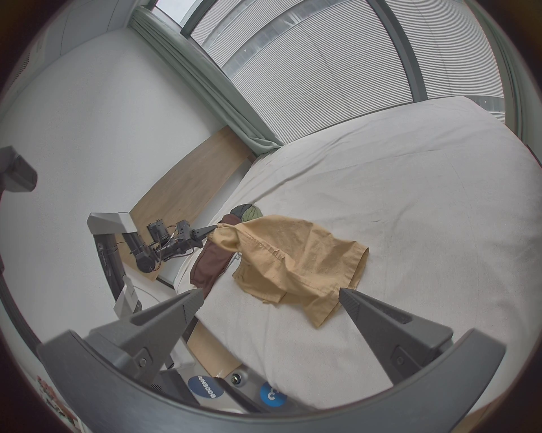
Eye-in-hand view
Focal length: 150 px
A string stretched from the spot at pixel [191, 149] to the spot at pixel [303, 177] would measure 1.003 m.
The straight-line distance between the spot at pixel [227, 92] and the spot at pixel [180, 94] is 0.493 m.
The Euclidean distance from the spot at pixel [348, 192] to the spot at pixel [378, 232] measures 0.195 m.
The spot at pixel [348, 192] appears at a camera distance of 0.470 m.
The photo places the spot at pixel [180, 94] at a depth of 0.997 m.
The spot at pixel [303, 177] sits 0.713 m from the camera.
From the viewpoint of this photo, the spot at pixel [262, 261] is 0.394 m away.
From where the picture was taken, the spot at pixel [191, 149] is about 1.099 m away.
